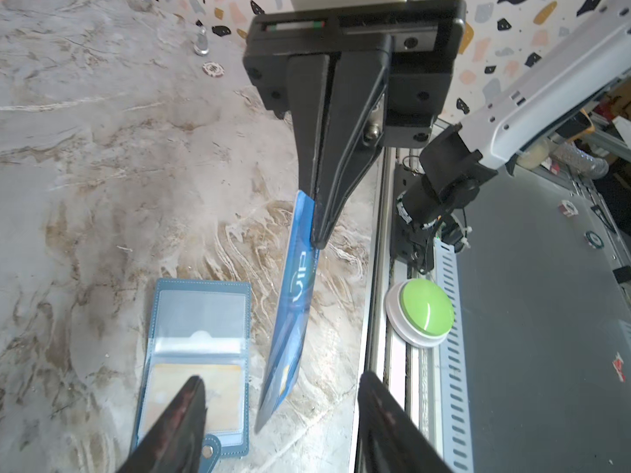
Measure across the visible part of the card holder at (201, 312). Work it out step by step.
Real size ≈ 10.5 cm
Edges: (142, 373), (248, 378)
Size in pixels = √((248 − 142)² + (378 − 373)²) = 106 px
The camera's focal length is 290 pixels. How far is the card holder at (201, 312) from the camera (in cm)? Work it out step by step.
Distance from the camera = focal length × real size / size in pixels = 290 × 10.5 / 106 = 28.7 cm
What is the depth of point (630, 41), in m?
0.27
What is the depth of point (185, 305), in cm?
31.5
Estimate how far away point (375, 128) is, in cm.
15.8
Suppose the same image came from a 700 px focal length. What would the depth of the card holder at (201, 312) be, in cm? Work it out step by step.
Distance from the camera = focal length × real size / size in pixels = 700 × 10.5 / 106 = 69.3 cm
